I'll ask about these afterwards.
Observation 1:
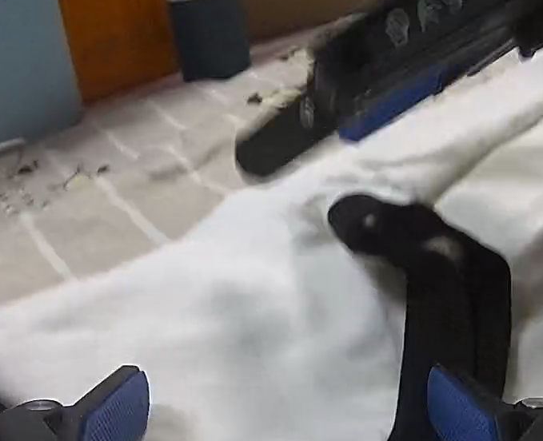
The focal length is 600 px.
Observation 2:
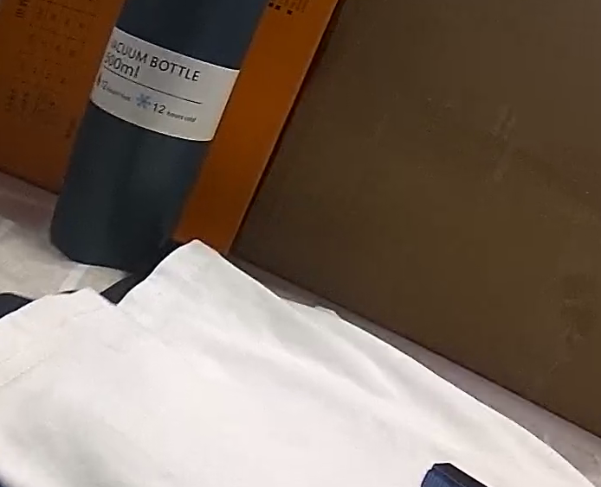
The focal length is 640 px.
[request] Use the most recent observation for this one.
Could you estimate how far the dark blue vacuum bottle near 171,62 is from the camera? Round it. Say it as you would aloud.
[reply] Twenty-nine centimetres
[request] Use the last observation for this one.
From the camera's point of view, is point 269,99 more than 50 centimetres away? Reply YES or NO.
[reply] NO
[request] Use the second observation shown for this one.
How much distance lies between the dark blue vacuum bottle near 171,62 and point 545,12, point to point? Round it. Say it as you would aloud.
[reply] Twenty-two centimetres
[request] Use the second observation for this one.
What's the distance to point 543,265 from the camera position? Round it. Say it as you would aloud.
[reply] Forty centimetres
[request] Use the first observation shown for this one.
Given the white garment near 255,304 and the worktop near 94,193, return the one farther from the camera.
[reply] The worktop
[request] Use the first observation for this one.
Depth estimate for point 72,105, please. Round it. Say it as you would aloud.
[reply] Forty-six centimetres
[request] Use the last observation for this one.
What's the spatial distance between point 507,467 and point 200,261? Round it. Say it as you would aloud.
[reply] Sixteen centimetres
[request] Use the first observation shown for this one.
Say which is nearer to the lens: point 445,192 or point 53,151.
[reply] Point 445,192
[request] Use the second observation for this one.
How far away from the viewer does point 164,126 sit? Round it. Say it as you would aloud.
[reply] Thirty centimetres
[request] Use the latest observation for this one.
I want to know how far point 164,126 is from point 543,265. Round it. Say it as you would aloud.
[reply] Twenty-five centimetres
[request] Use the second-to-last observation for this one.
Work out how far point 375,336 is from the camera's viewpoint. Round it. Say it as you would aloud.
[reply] Eighteen centimetres
